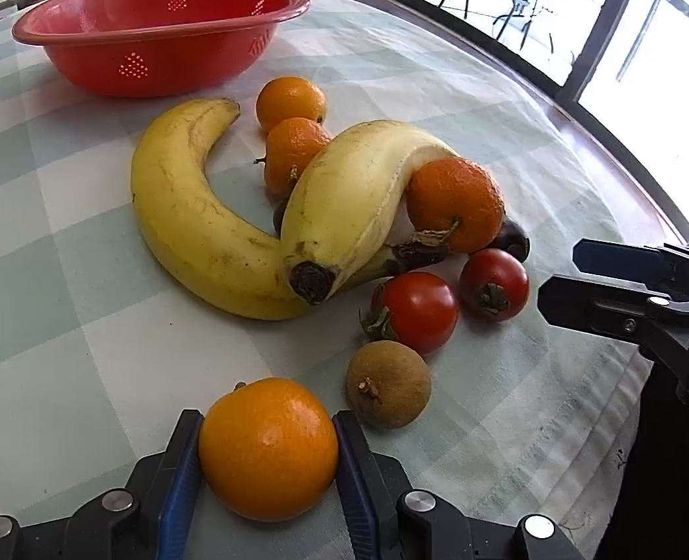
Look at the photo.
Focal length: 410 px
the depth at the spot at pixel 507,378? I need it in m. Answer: ~0.159 m
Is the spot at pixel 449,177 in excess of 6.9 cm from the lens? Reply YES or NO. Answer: YES
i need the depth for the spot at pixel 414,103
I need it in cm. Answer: ~28.4 cm
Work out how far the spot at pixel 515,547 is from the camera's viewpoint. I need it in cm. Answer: ~6.7 cm
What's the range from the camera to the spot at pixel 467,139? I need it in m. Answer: ~0.272 m
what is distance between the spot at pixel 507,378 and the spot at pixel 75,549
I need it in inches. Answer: ~6.3 in
